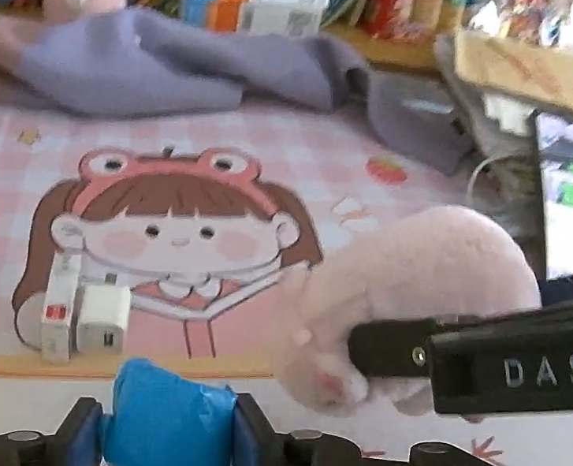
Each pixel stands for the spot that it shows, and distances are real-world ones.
1. Measure the spot at (117,159) to the spot at (42,54), straight line.
Roughly 11.0 cm.
2. Measure the spot at (460,60) to the spot at (301,169), straight line.
Roughly 18.6 cm.
3. Measure the spot at (107,188) to the spot at (312,424), straight line.
Roughly 22.6 cm.
4. How far from the camera would you say the spot at (107,188) is?
Roughly 40.8 cm.
5. Find the distance between the spot at (42,54) and the camera.
Roughly 43.2 cm.
6. How much more distant from the viewpoint is the spot at (301,169) than the spot at (312,424)?
Roughly 18.6 cm.
7. Please tell me the depth of the spot at (312,382) as seen from the camera.
Roughly 20.7 cm.
